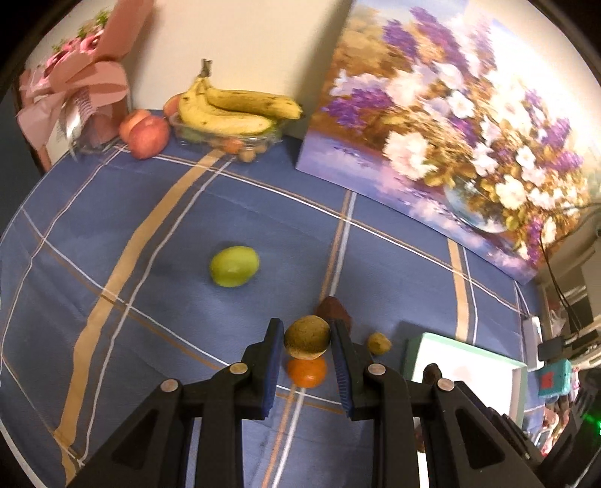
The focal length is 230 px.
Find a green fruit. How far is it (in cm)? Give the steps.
Pixel: (232, 266)
Endpoints: (226, 248), (243, 283)
Span in the image = sqrt((243 - 226)**2 + (283 - 248)**2) = 39 px
Actual span ~ 3.8 cm
Depth = focal length * actual span / span in the image = 230 * 3.8 / 39 = 22.4 cm
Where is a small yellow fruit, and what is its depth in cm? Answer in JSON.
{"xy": [378, 344], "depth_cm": 21.9}
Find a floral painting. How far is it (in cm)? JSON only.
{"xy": [422, 122], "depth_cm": 24.3}
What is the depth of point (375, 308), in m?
0.254
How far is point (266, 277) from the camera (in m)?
0.244
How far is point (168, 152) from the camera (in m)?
0.308
